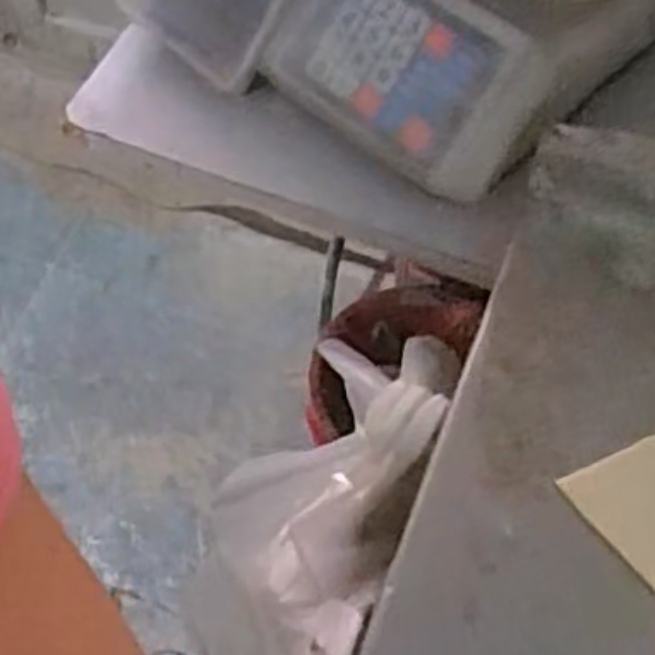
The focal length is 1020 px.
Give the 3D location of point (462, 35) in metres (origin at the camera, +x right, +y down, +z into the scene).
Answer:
(0.074, -0.160, 0.551)

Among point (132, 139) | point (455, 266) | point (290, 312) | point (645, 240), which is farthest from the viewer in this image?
point (290, 312)

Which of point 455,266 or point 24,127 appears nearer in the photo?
point 455,266

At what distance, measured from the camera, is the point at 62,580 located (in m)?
0.317

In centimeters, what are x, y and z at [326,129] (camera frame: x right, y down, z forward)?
(0.0, -11.8, 60.4)

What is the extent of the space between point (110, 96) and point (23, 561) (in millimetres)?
424

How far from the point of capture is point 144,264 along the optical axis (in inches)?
59.58

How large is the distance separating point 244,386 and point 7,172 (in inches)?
22.53

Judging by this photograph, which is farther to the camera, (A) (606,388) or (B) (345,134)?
(B) (345,134)

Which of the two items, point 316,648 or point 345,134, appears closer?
point 316,648

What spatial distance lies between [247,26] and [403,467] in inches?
11.29

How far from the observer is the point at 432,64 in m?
0.560

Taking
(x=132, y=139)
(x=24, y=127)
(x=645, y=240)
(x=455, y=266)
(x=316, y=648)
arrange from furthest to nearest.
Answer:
1. (x=24, y=127)
2. (x=132, y=139)
3. (x=455, y=266)
4. (x=645, y=240)
5. (x=316, y=648)

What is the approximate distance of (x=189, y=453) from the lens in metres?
1.369

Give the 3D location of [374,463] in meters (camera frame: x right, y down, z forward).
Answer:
(0.023, 0.067, 0.524)

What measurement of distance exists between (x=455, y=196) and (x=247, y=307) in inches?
37.17

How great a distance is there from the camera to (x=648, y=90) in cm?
61.0

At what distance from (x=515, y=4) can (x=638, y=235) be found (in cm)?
14.0

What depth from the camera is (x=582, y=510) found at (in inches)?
18.35

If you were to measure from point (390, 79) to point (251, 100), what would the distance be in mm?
99

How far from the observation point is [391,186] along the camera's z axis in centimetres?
58.9

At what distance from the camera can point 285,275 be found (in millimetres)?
1493

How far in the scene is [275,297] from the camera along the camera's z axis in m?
1.490
